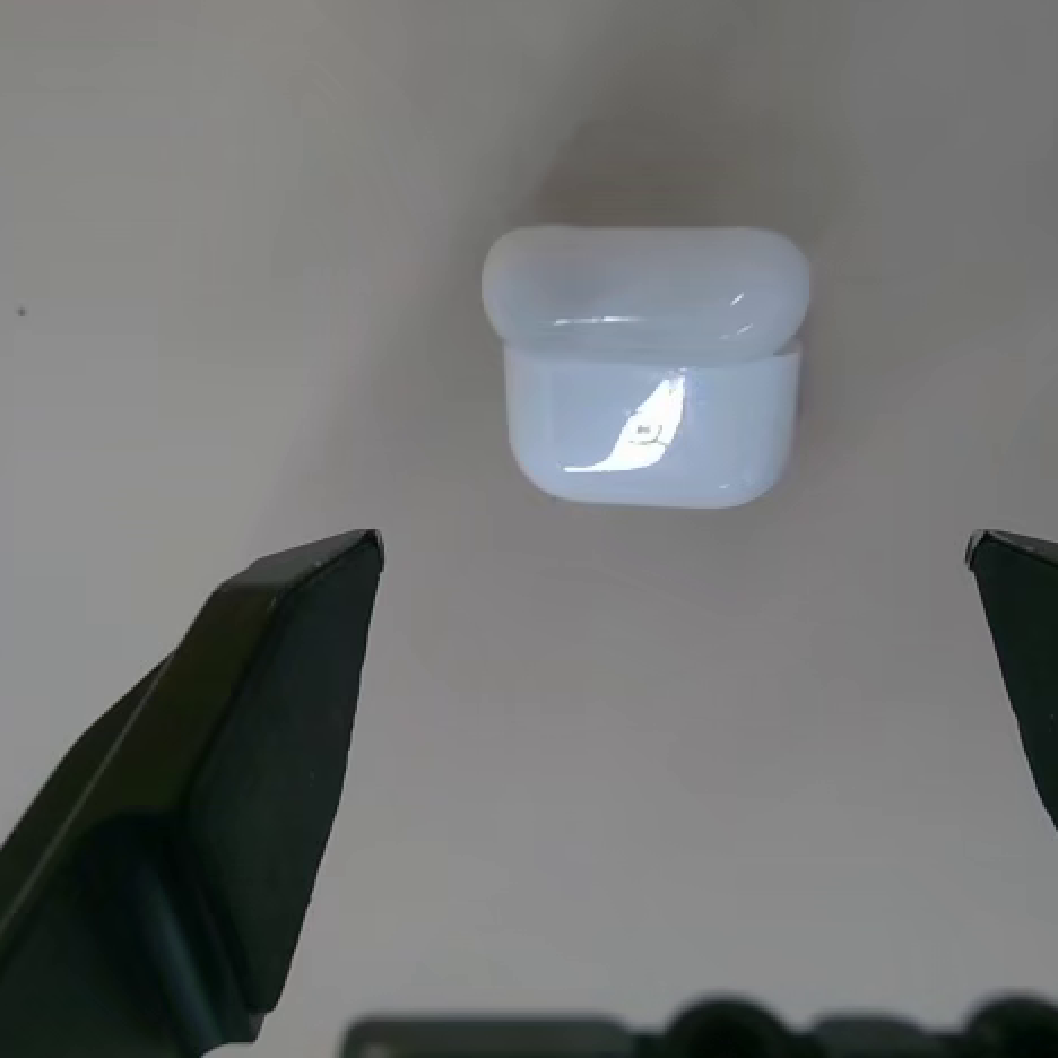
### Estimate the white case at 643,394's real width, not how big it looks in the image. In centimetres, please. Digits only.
4.5

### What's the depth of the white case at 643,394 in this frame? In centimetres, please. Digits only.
13.4

